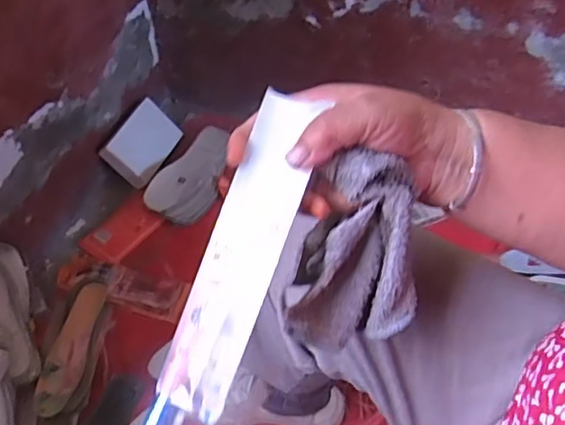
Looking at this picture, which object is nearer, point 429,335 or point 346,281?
point 346,281

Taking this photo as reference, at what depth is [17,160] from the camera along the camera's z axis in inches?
35.63

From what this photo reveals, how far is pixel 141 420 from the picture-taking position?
85.8 centimetres

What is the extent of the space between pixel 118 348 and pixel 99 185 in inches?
14.43

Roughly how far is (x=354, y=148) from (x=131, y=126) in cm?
83.4

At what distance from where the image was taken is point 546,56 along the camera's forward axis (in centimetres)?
92.8

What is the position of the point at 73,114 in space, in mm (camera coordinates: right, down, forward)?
(-359, -166, 1013)

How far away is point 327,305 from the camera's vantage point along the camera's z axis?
395mm

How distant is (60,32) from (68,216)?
0.323 m

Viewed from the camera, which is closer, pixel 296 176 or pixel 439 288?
pixel 296 176

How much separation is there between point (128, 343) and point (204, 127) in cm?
51.4

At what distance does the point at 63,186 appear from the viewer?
107.9 cm

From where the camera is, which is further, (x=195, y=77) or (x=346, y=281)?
(x=195, y=77)

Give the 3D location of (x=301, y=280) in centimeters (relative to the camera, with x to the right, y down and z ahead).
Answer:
(1.3, 4.9, 42.3)

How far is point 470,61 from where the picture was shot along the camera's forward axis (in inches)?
38.36

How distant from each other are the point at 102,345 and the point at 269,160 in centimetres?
63.4

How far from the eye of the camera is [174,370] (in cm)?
32.8

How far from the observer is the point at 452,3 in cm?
92.7

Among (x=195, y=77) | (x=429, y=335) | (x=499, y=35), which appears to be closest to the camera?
(x=429, y=335)

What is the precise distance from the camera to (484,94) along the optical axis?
3.219 feet

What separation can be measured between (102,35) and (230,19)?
233 millimetres

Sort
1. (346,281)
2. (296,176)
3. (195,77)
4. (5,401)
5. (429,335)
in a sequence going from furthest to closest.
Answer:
(195,77) → (5,401) → (429,335) → (346,281) → (296,176)

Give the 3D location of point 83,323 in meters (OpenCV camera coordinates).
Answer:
(-0.312, 0.174, 0.905)
